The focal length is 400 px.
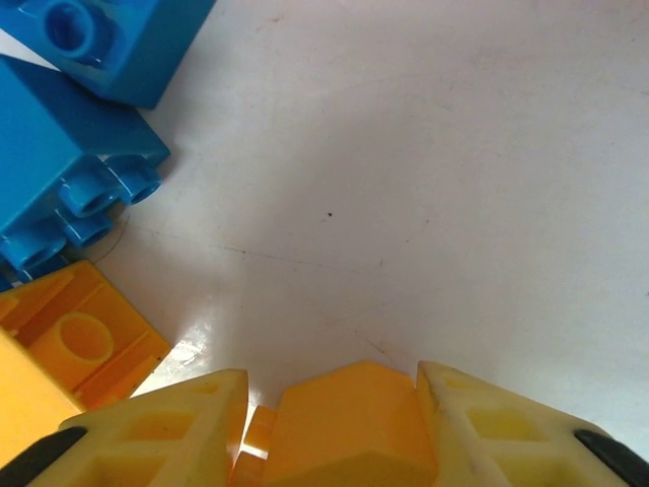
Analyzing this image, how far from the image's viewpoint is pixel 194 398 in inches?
2.95

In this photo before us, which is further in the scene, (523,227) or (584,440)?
(523,227)

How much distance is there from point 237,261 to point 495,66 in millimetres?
72

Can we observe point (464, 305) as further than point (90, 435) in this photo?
Yes

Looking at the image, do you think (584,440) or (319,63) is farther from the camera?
(319,63)

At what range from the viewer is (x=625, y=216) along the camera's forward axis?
0.089 meters

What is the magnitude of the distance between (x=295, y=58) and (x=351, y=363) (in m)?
0.073

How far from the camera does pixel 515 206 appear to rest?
0.296 ft

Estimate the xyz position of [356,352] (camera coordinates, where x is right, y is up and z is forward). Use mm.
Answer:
(9, -28, 101)

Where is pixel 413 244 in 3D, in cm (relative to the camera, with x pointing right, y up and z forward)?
(2.1, 0.0, 9.4)

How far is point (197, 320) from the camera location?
101mm

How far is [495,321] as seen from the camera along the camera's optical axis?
0.317ft

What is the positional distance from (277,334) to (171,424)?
34 millimetres

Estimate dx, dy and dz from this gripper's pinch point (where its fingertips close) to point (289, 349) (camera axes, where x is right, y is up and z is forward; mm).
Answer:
(-10, 7, 8)

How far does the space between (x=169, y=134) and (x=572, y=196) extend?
0.303ft

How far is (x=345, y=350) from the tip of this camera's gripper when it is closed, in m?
0.010

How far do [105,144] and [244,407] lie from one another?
0.201 ft

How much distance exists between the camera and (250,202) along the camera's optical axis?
3.68 inches

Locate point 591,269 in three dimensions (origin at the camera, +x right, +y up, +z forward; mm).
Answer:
(63, -6, 92)

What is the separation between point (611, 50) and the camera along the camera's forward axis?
0.082 metres

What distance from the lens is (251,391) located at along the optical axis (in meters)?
0.105

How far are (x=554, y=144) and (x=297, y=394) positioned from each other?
84 millimetres

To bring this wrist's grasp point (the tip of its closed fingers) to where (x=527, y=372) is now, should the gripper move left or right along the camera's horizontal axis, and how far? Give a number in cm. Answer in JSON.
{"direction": "right", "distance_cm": 5.0}

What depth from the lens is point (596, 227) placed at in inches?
3.55
